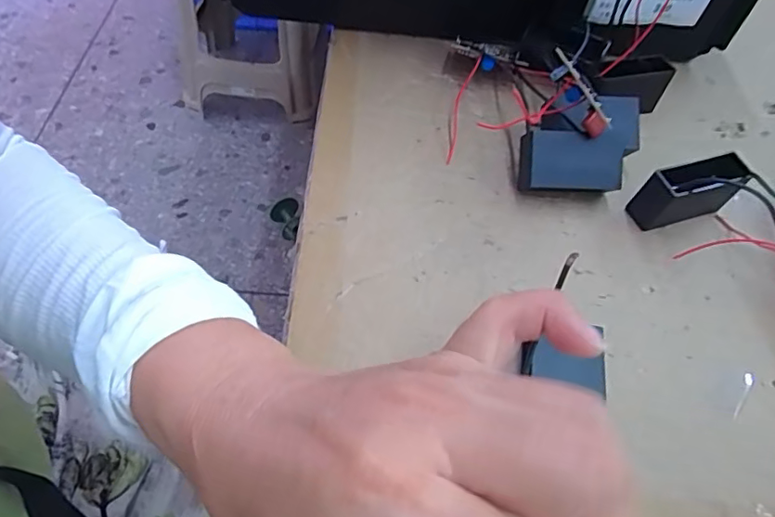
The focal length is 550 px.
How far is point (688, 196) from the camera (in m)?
0.267
